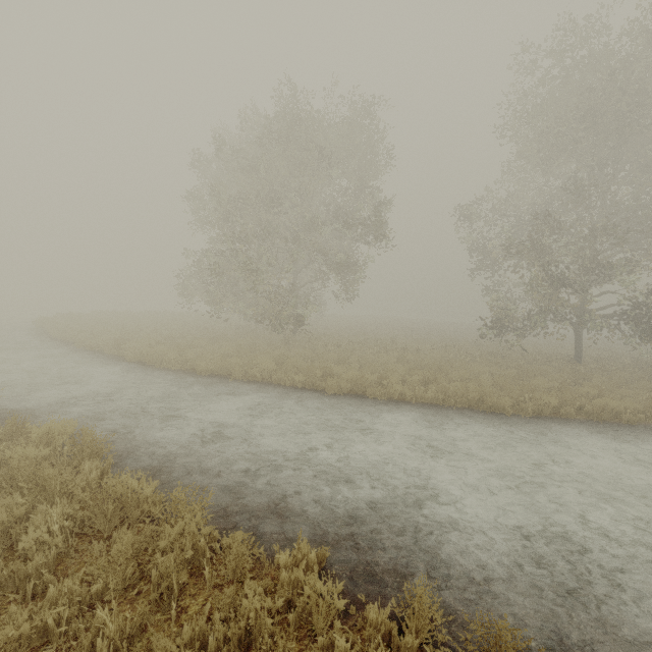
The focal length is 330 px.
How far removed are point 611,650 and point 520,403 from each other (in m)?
8.00

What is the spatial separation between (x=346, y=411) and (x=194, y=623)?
7.19 m

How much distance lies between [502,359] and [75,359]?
21072mm

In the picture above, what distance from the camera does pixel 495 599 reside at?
3840mm

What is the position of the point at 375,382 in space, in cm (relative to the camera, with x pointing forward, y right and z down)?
(1274, 193, 221)

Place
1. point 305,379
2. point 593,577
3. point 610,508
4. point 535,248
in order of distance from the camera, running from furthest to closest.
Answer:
point 535,248
point 305,379
point 610,508
point 593,577

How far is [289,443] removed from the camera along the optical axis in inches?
298

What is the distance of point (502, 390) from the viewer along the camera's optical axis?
40.5ft

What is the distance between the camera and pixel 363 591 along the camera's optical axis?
3787 millimetres

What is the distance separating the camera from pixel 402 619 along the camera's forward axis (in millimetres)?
3465

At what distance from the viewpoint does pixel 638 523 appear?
18.3 feet

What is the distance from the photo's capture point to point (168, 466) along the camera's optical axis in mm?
6160

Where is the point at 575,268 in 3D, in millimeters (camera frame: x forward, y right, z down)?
(21203, 16201, -3744)

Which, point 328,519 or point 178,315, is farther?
point 178,315

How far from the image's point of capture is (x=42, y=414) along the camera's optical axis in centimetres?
812

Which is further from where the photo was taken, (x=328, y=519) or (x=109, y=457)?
(x=109, y=457)

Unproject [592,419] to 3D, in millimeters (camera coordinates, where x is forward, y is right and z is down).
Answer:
(10508, 8587, 3005)

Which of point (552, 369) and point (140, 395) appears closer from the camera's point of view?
point (140, 395)

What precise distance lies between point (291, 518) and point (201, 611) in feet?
5.80

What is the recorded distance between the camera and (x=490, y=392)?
11.0m

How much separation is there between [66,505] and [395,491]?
5.00 metres

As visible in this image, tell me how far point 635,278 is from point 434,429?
1277cm

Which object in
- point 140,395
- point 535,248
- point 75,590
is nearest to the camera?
point 75,590
